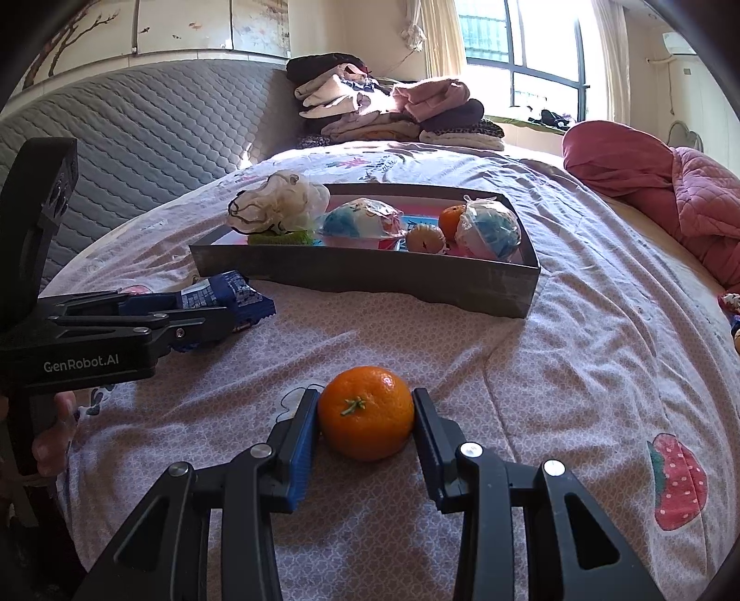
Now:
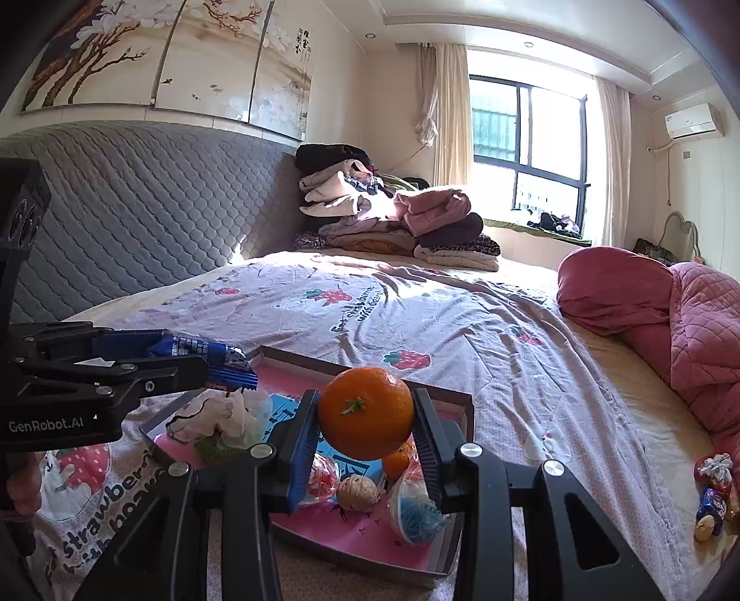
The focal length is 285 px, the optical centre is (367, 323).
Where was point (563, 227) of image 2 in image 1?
[565, 123]
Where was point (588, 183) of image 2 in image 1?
[587, 84]
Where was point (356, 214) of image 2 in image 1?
[357, 109]
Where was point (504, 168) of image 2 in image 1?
[499, 69]
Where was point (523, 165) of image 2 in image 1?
[518, 66]
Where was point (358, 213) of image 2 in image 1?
[359, 108]
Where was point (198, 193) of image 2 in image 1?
[198, 111]
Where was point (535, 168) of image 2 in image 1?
[531, 68]
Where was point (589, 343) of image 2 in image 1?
[600, 196]
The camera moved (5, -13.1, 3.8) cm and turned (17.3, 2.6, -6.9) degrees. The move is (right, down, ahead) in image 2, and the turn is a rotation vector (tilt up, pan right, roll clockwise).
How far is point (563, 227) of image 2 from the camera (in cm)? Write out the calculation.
In image 1: (565, 123)
Lens distortion: too large to triangulate
Depth ≈ 234.6 cm
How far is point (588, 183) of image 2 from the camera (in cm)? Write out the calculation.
In image 1: (587, 84)
Lens distortion: too large to triangulate
Depth ≈ 226.6 cm
